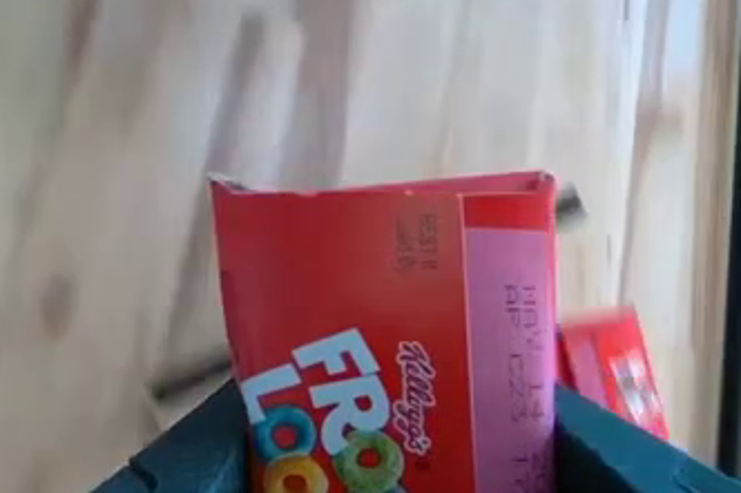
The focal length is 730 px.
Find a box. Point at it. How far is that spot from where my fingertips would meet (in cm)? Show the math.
Where the fingertips would meet: pixel (396, 405), depth: about 10.9 cm
Box: pixel (389, 279), depth: about 8.3 cm
Forward = object depth - fingertip depth = 8.3 - 10.9 = -2.6 cm
Right of the fingertips: about -0.3 cm
Down from the fingertips: about -1.9 cm
Straight-line distance = sqrt(forward^2 + right^2 + down^2) = sqrt((-2.6)^2 + (-0.3)^2 + (-1.9)^2) = 3.2 cm
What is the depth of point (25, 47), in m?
0.45
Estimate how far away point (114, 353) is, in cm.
43.3
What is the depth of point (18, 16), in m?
0.45
